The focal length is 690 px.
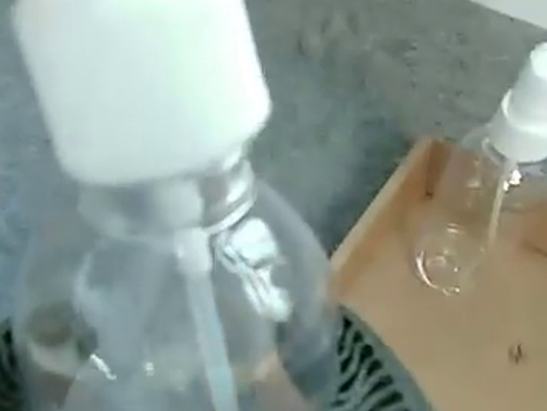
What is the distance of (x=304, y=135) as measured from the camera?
0.39 m

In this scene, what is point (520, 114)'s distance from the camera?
257 mm

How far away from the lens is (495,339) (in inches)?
12.86

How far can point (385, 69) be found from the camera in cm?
42.2

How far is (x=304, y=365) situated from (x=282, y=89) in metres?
0.33

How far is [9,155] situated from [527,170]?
27.0cm

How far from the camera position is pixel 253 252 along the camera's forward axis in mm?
92

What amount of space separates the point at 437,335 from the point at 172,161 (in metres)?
0.27

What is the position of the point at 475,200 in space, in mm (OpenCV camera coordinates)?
(84, -3, 298)

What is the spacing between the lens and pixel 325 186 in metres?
0.37

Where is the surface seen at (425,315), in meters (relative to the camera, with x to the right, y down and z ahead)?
(0.070, 0.051, 0.333)

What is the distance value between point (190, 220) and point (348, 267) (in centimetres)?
23.9

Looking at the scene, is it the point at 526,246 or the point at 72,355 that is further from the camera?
the point at 526,246

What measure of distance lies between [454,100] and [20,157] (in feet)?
0.82

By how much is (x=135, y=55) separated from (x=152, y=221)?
2.1 cm

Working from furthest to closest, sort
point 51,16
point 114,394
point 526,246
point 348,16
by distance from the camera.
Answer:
point 348,16, point 526,246, point 114,394, point 51,16

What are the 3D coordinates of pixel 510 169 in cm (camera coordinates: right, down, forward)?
(8.9, -1.4, 27.1)

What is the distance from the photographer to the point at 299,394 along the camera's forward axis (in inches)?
3.95

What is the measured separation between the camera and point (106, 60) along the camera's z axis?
0.237 feet

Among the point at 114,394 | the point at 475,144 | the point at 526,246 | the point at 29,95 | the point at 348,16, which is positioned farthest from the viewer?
the point at 348,16

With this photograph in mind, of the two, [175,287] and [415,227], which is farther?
[415,227]

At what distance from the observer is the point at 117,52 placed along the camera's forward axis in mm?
72

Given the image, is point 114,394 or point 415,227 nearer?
point 114,394
